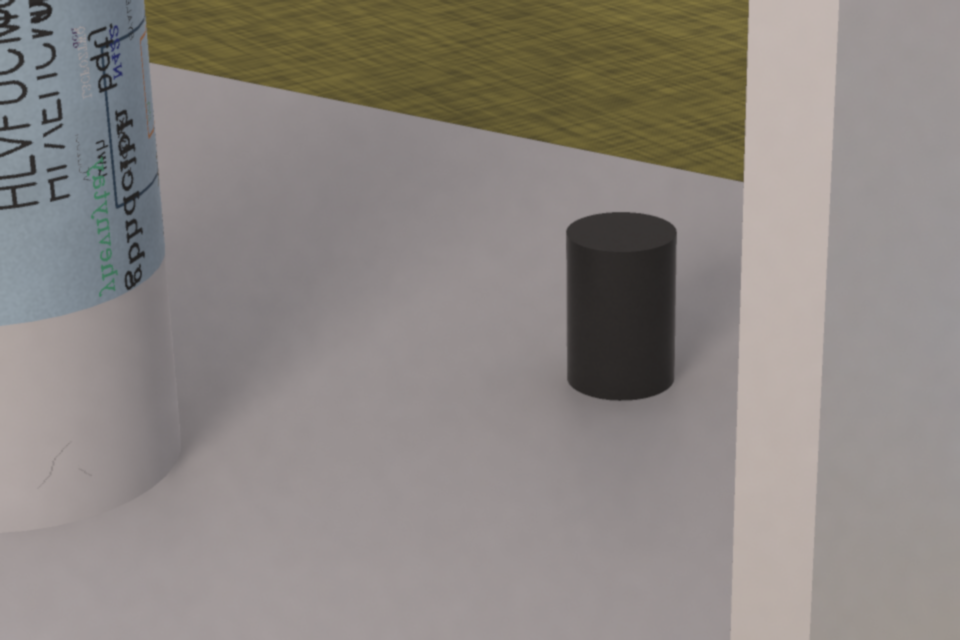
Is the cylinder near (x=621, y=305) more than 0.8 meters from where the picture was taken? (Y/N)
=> N
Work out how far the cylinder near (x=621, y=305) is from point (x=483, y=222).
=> Roughly 0.106 meters.
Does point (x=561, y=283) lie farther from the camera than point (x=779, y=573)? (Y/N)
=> Y
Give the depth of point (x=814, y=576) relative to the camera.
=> It's about 0.198 meters away.
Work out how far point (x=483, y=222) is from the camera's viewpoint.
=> That's 0.520 meters.
